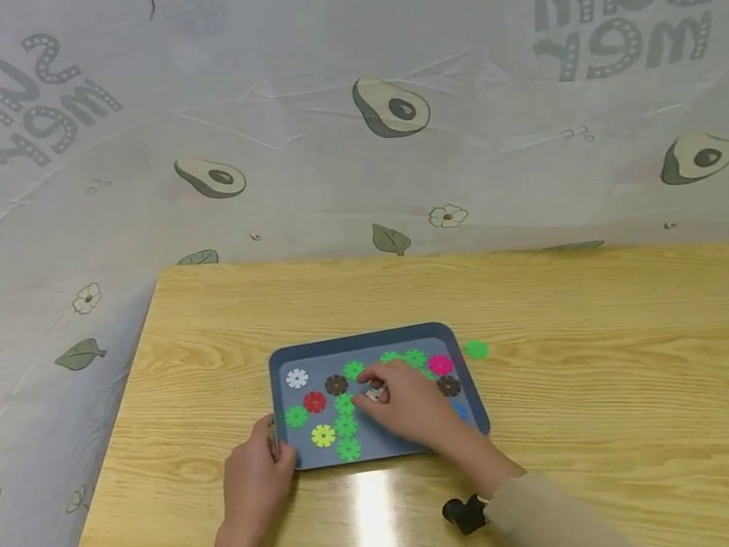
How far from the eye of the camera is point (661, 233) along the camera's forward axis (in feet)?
2.580

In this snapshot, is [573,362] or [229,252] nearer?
[573,362]

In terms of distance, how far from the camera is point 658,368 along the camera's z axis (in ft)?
2.331

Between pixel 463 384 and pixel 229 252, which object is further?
pixel 229 252

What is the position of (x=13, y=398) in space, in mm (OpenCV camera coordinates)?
(-472, 189, 607)

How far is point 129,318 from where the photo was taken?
0.798 m

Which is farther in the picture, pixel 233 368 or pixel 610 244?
pixel 610 244

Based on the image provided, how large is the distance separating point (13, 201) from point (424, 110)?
51.1 cm

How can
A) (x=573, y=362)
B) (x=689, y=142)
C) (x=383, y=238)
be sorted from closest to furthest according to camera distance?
(x=689, y=142)
(x=573, y=362)
(x=383, y=238)

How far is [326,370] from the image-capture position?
72.4cm

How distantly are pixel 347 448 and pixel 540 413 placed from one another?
0.250 meters

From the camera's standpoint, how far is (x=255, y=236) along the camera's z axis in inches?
31.55

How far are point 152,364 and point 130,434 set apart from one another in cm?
11.7

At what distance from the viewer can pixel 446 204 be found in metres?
0.734

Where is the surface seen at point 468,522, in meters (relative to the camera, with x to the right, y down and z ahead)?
(0.099, 0.273, 0.526)

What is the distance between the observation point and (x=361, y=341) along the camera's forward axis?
29.05 inches

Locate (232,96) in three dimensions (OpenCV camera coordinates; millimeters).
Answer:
(-159, -237, 561)

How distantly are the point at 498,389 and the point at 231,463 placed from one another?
1.188 ft

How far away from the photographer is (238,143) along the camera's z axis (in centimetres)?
63.1

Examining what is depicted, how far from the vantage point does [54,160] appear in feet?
1.759

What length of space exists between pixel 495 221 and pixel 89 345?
66.7cm

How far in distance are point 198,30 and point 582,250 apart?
652mm

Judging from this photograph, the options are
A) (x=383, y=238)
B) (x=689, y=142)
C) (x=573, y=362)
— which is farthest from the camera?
(x=383, y=238)
